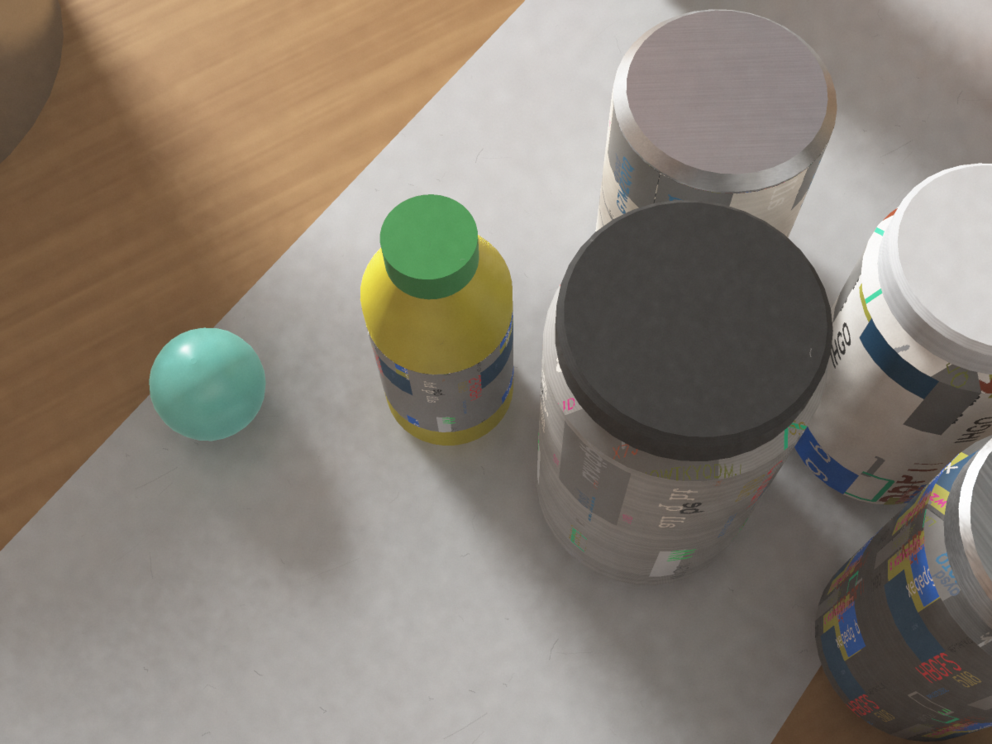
**Question:** Length of the straight line joining pixel <603, 148> and the bottle at <440, 321>? [m]
**Answer:** Taking depth into account, pixel <603, 148> and the bottle at <440, 321> are 0.172 m apart.

**Question:** I want to know how far the ball at <207, 383> is from the camera. [m]
**Answer:** From the viewpoint of this photo, the ball at <207, 383> is 0.415 m away.

**Question:** i need the depth for the bottle at <440, 321>
[m]
**Answer:** The camera is separated from the bottle at <440, 321> by 0.364 m.

**Question:** Which of the jar at <674, 385> and the can at <717, 117> is at the greater distance from the camera?
**Answer:** Of the two, the jar at <674, 385> and the can at <717, 117>, the farther is the can.

